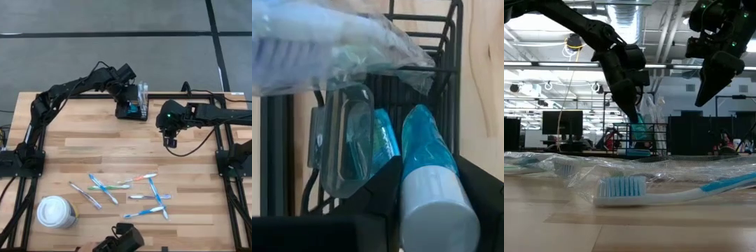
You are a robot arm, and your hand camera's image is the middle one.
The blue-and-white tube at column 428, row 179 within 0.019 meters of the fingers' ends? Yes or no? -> No.
